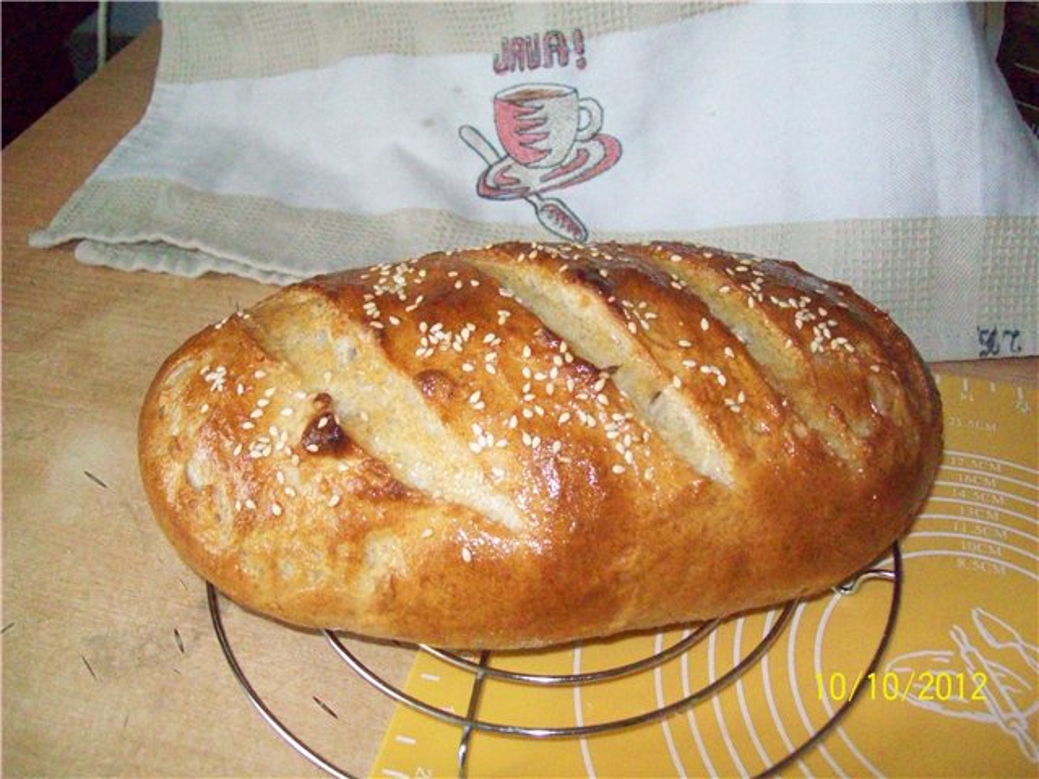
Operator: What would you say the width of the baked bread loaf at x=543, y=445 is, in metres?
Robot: roughly 0.144 m
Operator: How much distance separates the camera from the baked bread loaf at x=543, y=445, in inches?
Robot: The baked bread loaf at x=543, y=445 sits about 20.2 in away.
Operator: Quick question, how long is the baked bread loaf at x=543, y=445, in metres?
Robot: Roughly 0.290 m.
